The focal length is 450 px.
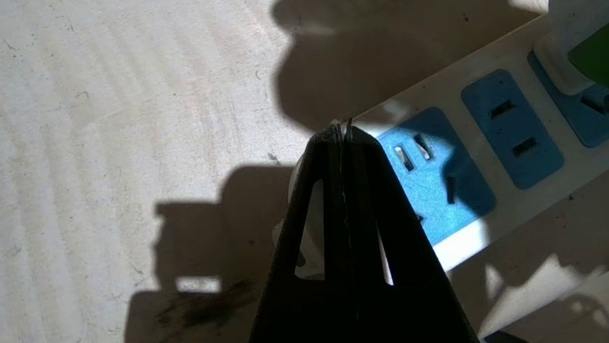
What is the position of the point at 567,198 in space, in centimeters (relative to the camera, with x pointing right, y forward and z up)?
(10.1, 17.5, -1.0)

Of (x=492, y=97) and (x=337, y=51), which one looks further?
(x=337, y=51)

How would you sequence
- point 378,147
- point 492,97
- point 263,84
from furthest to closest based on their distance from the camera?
point 263,84 > point 492,97 > point 378,147

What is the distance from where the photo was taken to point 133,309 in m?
0.151

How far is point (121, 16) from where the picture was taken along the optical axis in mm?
161

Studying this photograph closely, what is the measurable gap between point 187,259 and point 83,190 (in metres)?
0.042

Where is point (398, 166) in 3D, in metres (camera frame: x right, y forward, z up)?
(0.028, 0.135, 0.002)

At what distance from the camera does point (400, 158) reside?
13.5cm

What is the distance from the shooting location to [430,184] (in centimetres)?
13.7

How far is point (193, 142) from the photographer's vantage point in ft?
0.521

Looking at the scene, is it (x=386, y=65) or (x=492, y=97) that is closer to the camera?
(x=492, y=97)

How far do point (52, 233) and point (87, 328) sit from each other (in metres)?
0.033

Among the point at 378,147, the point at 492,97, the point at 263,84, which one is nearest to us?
the point at 378,147

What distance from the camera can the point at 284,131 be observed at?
16.3cm

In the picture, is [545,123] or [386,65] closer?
[545,123]

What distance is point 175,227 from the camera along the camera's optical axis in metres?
0.155

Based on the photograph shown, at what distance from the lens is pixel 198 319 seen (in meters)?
0.153

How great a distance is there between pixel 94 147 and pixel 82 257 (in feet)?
0.121

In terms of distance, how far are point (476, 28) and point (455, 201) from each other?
76mm

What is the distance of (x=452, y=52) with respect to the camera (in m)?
0.173

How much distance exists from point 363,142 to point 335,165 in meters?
0.011

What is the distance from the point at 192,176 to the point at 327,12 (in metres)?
0.078

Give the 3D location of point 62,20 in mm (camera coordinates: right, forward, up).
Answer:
(-85, 158, 53)
